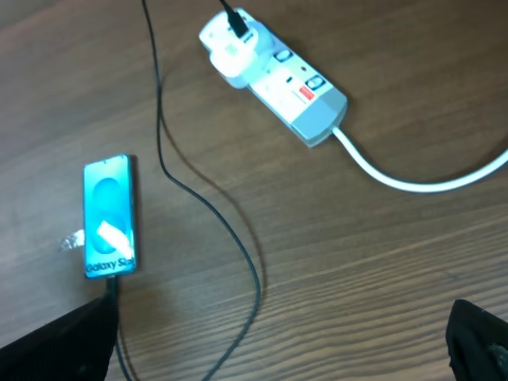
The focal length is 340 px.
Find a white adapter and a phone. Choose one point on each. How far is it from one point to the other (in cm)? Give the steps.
White adapter: pixel (254, 59), depth ~ 37.0 cm
Phone: pixel (110, 248), depth ~ 40.1 cm
Gap across the image ~ 27.0 cm
Depth gap = 40.1 - 37.0 = 3.1 cm
Straight-line distance = sqrt(gap across the image**2 + depth gap**2) = sqrt(27.0**2 + 3.1**2) = 27.2 cm
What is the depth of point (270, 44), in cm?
37.5
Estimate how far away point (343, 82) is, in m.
0.40
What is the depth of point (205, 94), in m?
0.43
